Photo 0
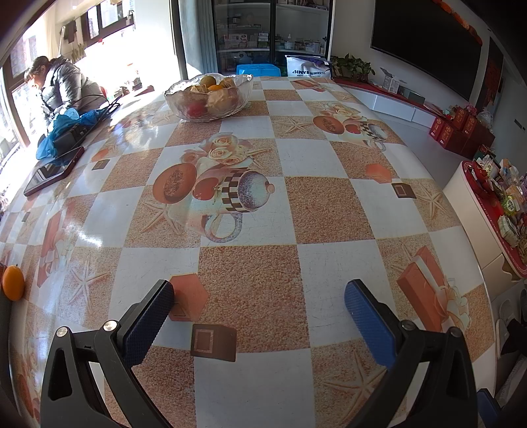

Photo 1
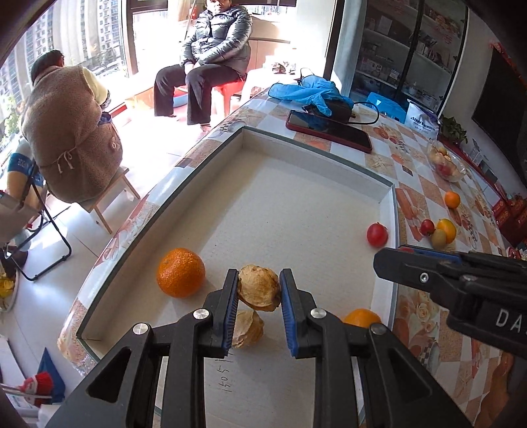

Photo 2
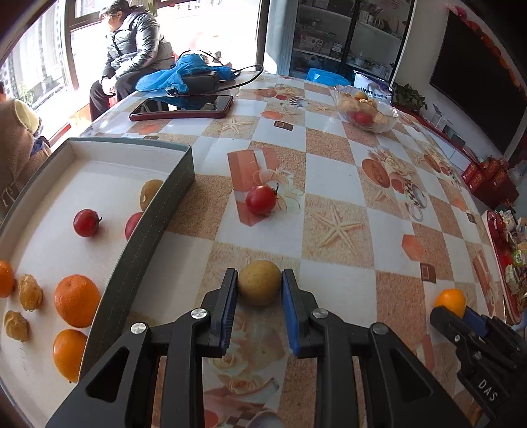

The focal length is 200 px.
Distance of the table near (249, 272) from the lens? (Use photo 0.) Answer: 11.9 centimetres
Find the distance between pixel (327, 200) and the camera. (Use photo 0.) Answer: 15.3 centimetres
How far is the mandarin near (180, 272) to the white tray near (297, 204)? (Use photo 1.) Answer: 13.9 centimetres
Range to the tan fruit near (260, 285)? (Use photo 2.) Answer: 10.7 centimetres
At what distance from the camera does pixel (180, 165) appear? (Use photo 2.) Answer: 14.1 centimetres
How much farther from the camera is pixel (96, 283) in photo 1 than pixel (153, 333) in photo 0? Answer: 6.3 centimetres
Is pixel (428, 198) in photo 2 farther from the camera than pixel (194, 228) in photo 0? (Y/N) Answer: Y
